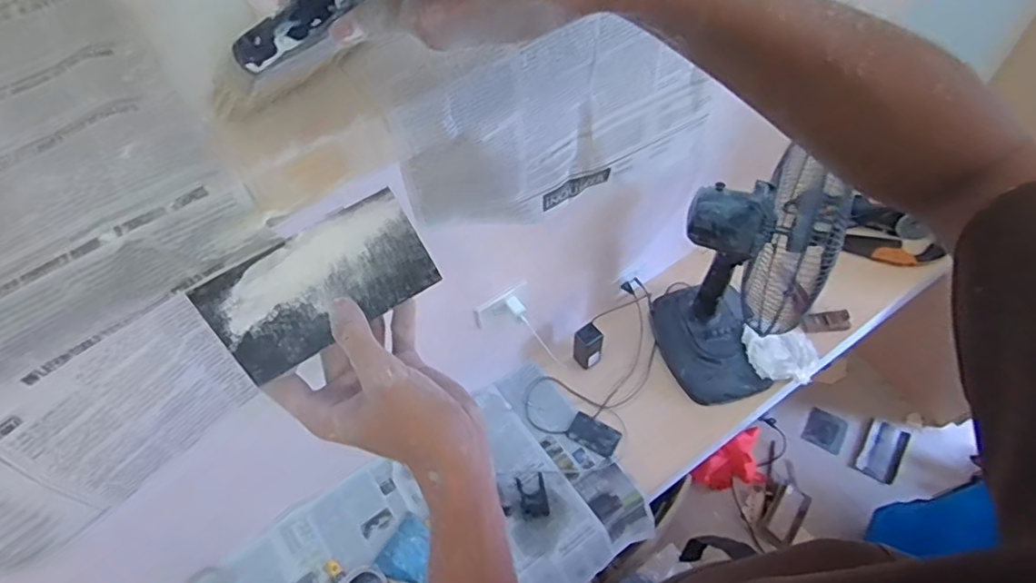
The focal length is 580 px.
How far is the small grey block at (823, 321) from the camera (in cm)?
141.5
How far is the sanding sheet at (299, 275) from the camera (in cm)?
36.3
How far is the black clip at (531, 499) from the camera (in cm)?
124.3
